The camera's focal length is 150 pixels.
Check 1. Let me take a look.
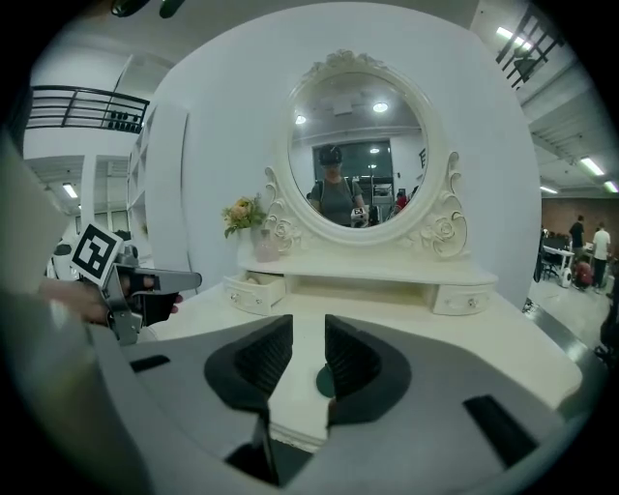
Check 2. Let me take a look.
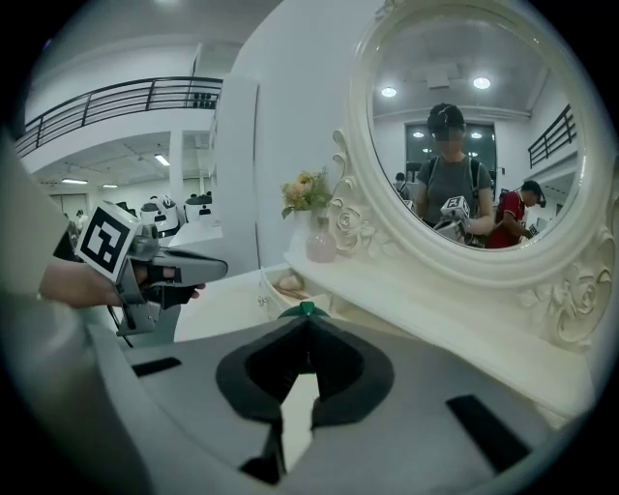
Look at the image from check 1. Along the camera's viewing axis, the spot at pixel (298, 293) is 43 cm out.
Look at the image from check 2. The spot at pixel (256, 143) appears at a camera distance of 81 cm.
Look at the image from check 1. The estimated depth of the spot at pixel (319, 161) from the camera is 44 cm.
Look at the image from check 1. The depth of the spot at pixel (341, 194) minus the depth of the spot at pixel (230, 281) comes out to 8 cm.
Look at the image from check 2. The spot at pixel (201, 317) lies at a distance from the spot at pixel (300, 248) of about 32 cm.
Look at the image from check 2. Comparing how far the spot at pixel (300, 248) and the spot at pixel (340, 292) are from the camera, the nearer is the spot at pixel (340, 292).
